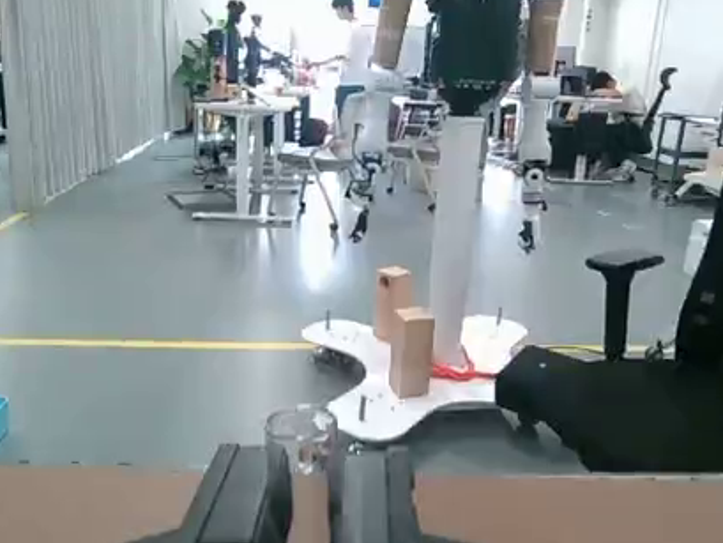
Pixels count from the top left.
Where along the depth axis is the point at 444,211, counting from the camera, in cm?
207.4 cm
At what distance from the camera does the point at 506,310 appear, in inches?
128.2 in
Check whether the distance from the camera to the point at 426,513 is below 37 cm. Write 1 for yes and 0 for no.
0
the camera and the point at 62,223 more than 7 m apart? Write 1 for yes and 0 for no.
0
